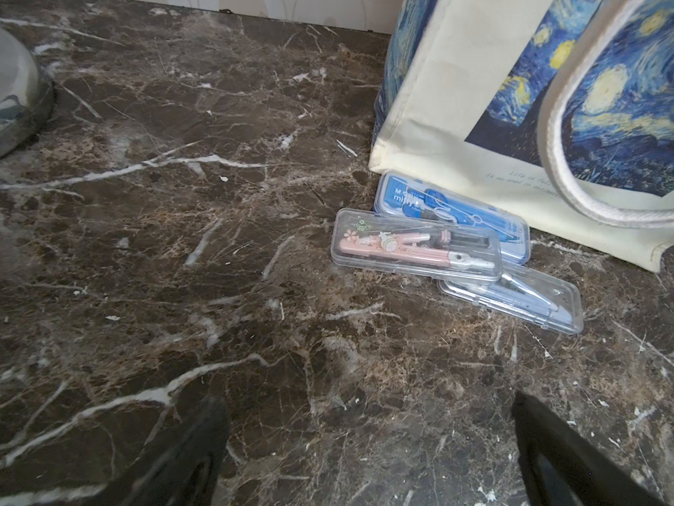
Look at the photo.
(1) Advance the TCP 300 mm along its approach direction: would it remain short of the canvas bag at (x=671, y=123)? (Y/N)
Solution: N
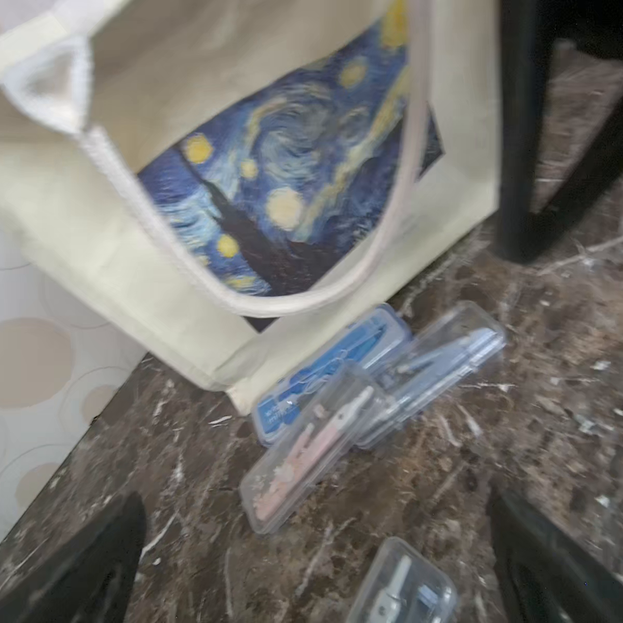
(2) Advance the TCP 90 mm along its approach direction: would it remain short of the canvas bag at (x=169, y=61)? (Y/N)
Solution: Y
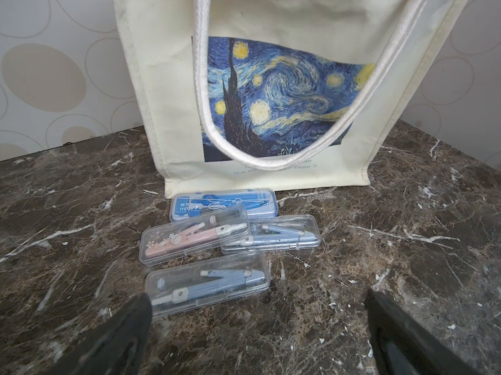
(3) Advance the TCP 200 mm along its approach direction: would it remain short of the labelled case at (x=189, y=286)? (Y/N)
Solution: N
